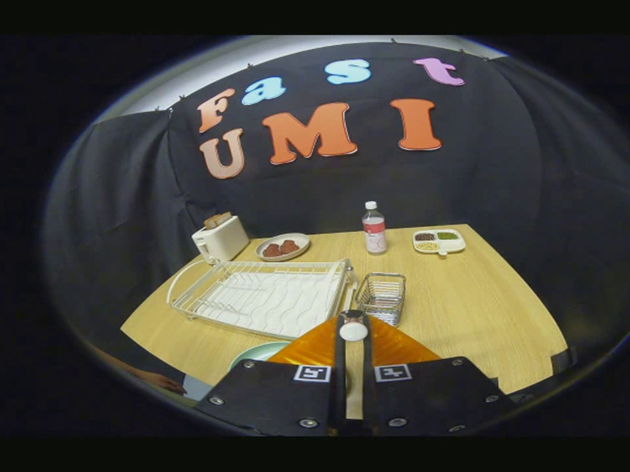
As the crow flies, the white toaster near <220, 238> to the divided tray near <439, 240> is 28 inches.
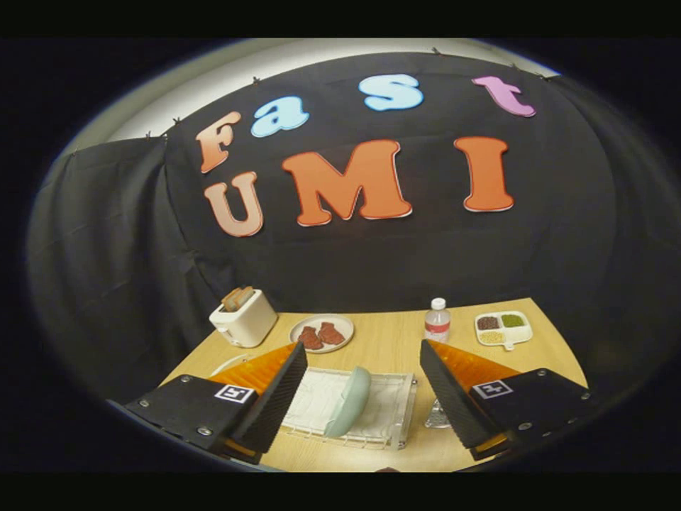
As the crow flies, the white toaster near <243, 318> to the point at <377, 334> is 15 inches.
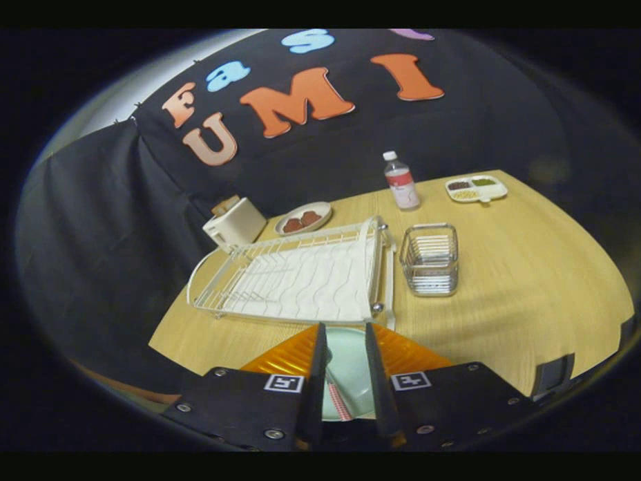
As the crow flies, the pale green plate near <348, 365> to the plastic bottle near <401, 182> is 17 inches.
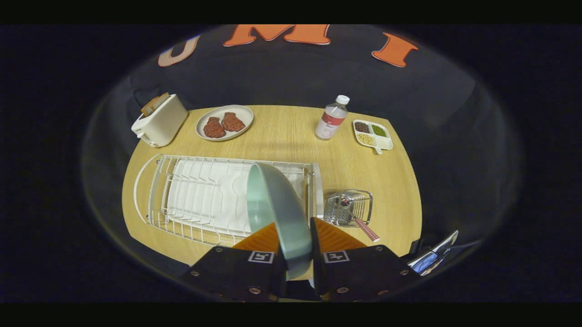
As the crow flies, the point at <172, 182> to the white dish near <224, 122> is 11 inches.
